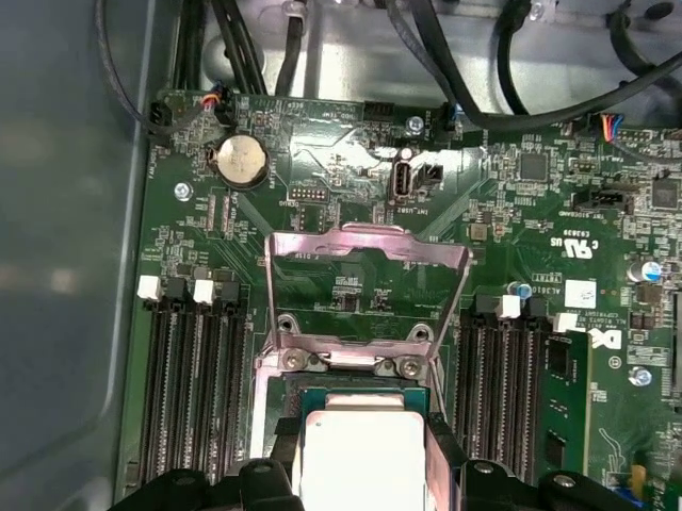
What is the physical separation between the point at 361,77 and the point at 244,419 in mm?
158

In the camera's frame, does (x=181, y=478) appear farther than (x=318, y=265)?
No

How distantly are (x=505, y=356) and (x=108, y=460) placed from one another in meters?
0.161

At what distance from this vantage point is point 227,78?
194 millimetres

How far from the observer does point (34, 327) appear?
0.119 metres

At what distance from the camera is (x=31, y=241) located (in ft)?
0.378

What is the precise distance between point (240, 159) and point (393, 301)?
3.35 inches

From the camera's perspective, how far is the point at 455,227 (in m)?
0.177

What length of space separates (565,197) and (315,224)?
107 mm

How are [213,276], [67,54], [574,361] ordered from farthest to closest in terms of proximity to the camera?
[213,276], [574,361], [67,54]

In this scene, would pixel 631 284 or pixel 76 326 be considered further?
pixel 631 284

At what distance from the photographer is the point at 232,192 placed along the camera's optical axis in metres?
0.176

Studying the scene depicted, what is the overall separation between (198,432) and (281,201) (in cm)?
9.9

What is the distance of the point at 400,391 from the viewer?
0.152 meters

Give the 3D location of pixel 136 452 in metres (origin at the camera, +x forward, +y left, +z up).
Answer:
(0.166, 0.080, -0.076)

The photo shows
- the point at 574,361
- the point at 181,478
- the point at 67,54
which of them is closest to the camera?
the point at 181,478

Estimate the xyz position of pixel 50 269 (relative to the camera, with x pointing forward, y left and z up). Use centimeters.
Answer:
(12.4, 8.5, -0.3)

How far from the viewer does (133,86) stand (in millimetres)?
164

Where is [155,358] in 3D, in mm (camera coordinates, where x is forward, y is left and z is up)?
(167, 73, -39)

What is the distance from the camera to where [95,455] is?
0.154 meters

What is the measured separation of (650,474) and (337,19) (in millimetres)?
233

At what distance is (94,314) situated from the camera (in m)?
0.149
